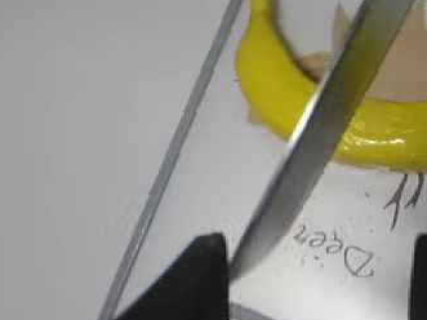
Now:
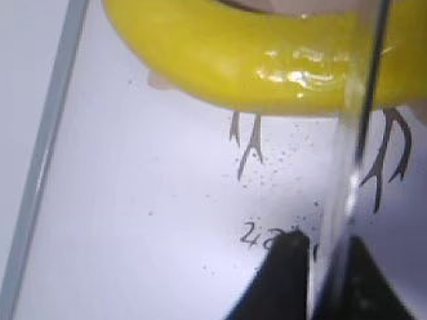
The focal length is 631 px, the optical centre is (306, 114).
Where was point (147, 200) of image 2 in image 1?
[235, 201]
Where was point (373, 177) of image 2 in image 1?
[393, 203]
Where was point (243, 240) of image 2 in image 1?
[296, 238]
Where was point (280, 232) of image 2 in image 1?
[323, 234]
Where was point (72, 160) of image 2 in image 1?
[190, 167]
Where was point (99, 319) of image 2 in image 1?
hidden
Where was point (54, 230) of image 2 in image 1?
[170, 214]
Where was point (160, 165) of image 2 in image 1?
[247, 178]
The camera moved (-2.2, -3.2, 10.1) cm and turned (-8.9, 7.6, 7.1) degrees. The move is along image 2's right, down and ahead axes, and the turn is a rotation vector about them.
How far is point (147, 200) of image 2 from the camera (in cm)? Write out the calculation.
In image 1: (235, 201)
Lens distortion: small
Without the rotation = (235, 201) rotated by (8.9, -7.6, -7.1) degrees = (155, 117)
Shift in y = 117 − 200 = -83 px
Pixels from centre = 117 − 114 = 3 px
Depth = (focal length × move down − pixels from centre × move ahead) ÷ shift = (631 × (-3.2) − 3 × 10.1) ÷ (-83) = (-2019.2 − 30.3) ÷ (-83) = -2049.5 ÷ (-83) = 24.7 cm
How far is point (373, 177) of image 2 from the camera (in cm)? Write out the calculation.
In image 1: (393, 203)
Lens distortion: small
Without the rotation = (393, 203) rotated by (8.9, -7.6, -7.1) degrees = (313, 98)
Shift in y = 98 − 177 = -79 px
Pixels from centre = 98 − 114 = -16 px
Depth = (focal length × move down − pixels from centre × move ahead) ÷ shift = (631 × (-3.2) − (-16) × 10.1) ÷ (-79) = (-2019.2 − (-161.6)) ÷ (-79) = -1857.6 ÷ (-79) = 23.5 cm
